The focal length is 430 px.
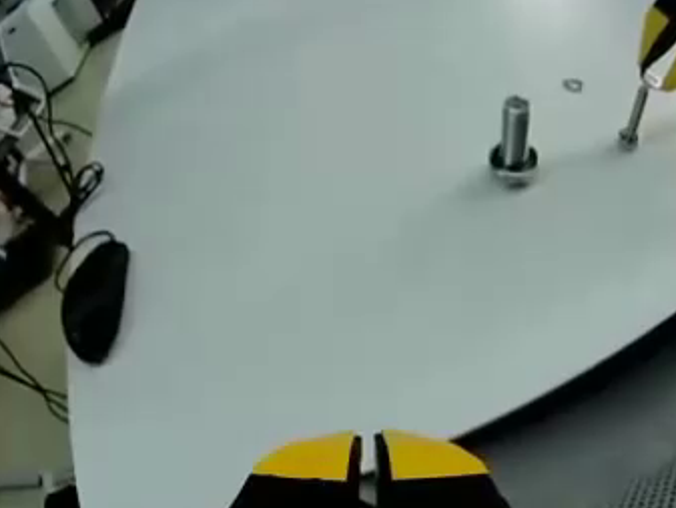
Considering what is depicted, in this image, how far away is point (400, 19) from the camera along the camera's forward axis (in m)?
0.455

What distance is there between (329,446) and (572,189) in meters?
0.270

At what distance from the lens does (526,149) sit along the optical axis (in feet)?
0.900

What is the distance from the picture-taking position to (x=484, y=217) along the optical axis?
28.9cm

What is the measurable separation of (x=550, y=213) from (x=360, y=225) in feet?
0.461

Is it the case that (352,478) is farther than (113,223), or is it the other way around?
(113,223)

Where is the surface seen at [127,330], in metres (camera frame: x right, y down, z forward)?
(-0.177, 0.064, 0.321)

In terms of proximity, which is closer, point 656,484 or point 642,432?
point 656,484

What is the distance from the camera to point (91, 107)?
2.239 metres

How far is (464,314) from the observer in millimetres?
257

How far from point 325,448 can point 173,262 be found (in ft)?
0.935

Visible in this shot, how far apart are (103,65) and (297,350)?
127.95 inches

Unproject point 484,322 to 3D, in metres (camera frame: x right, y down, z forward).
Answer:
(0.091, 0.043, 0.251)

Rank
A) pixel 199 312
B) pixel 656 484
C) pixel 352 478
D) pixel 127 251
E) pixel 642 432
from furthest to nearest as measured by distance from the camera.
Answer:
pixel 127 251
pixel 199 312
pixel 642 432
pixel 656 484
pixel 352 478

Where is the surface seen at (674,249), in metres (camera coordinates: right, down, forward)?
(0.239, -0.002, 0.232)

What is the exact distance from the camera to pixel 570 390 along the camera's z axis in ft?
0.722

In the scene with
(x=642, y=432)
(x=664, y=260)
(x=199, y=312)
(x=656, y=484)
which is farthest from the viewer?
(x=199, y=312)

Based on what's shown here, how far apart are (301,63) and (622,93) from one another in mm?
345

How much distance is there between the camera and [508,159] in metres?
0.282

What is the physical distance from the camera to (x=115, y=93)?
0.562 metres

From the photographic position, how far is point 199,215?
1.194 ft

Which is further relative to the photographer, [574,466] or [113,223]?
[113,223]

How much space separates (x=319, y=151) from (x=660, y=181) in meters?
0.291
